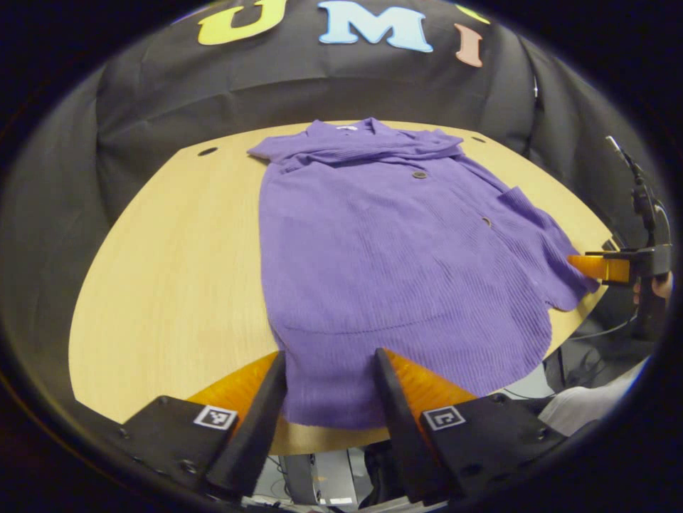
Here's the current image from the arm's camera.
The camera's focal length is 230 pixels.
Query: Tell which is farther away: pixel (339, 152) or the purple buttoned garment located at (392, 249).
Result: Pixel (339, 152).
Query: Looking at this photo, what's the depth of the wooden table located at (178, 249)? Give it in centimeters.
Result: Around 24 centimeters.
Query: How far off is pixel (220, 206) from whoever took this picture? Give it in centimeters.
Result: Around 30 centimeters.
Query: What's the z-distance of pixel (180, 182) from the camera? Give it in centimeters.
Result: Around 38 centimeters.
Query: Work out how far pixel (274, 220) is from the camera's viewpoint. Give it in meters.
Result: Around 0.26 meters.
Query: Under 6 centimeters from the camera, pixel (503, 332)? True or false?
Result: False.
